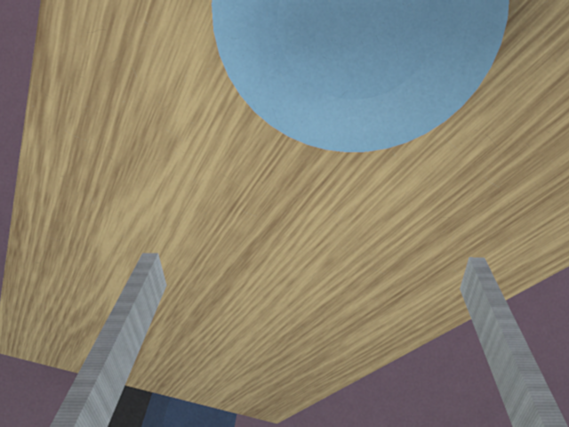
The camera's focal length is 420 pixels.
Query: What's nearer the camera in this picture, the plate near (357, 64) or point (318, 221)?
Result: plate near (357, 64)
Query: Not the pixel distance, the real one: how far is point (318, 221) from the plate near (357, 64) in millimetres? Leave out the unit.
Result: 193
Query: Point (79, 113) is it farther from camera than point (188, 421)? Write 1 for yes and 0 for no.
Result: 0
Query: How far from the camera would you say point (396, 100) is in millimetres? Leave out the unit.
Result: 346
